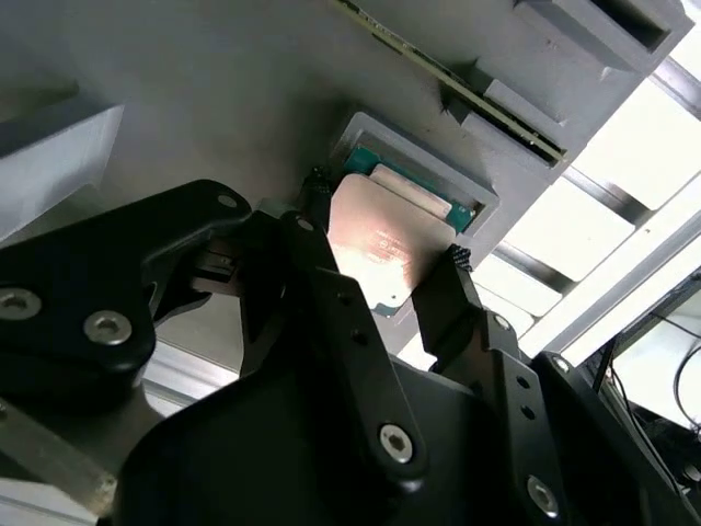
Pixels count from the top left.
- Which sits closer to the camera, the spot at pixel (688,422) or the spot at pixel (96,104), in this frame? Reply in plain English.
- The spot at pixel (96,104) is closest.
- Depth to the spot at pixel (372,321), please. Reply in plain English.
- The camera is 85 millimetres from the spot at pixel (372,321).
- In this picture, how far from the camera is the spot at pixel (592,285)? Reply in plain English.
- It's about 187 millimetres away.
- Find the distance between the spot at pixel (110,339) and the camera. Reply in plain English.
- Its depth is about 63 millimetres.
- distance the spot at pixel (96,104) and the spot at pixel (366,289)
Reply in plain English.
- Straight line: 109 millimetres.
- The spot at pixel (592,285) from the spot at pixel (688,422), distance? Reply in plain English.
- About 1535 millimetres.
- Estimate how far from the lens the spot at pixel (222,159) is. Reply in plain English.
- Its depth is about 154 millimetres.
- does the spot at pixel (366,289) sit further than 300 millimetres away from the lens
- No.
